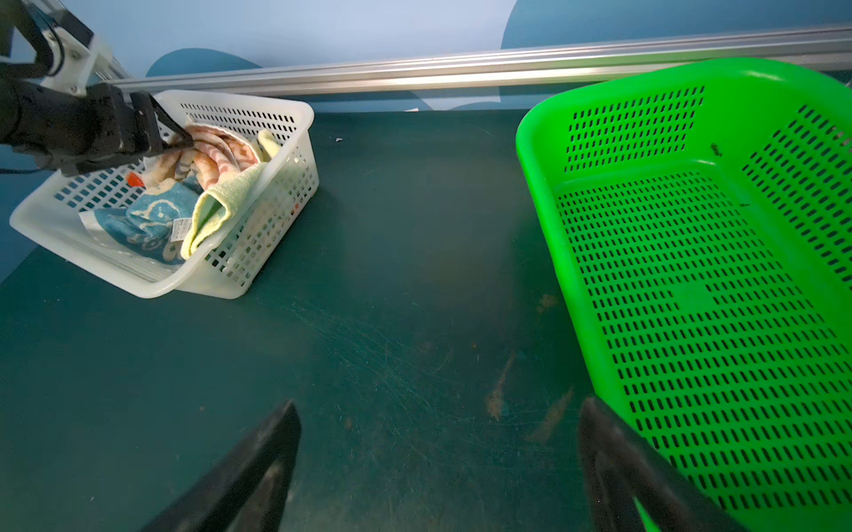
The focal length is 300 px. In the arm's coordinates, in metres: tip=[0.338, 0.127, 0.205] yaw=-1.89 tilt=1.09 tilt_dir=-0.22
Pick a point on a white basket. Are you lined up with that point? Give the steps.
White basket: pixel (220, 270)
Spot straight below the gripper: (467, 448)
Offset right in the picture ~ -0.256 m
Offset up in the picture ~ 0.158 m
Picture right, in the arm's axes = (cos(yaw), sin(yaw)) = (cos(-1.89), sin(-1.89)) = (-0.314, -0.949)
Picture up, in the arm's axes = (-sin(yaw), cos(yaw)) = (0.949, -0.314)
Move = offset right * picture right + offset up * picture up = -0.256 * (-0.314, -0.949) + 0.158 * (0.949, -0.314) = (0.230, 0.193) m
New position = tip + move = (0.338, 0.127) + (0.230, 0.193) = (0.568, 0.320) m
Length of the move = sqrt(0.230**2 + 0.193**2) = 0.300 m
Lined up (within 0.02 m)? 0.300 >= 0.02, so no
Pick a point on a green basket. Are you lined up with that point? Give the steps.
Green basket: pixel (688, 169)
Spot straight below the gripper: (467, 448)
Offset right in the picture ~ 0.276 m
Offset up in the picture ~ 0.249 m
Picture right, in the arm's axes = (cos(yaw), sin(yaw)) = (cos(-1.89), sin(-1.89)) = (-0.314, -0.949)
Picture up, in the arm's axes = (-sin(yaw), cos(yaw)) = (0.949, -0.314)
Move = offset right * picture right + offset up * picture up = 0.276 * (-0.314, -0.949) + 0.249 * (0.949, -0.314) = (0.150, -0.340) m
New position = tip + move = (0.338, 0.127) + (0.150, -0.340) = (0.488, -0.213) m
Length of the move = sqrt(0.150**2 + (-0.340)**2) = 0.372 m
Lined up (within 0.02 m)? 0.372 >= 0.02, so no
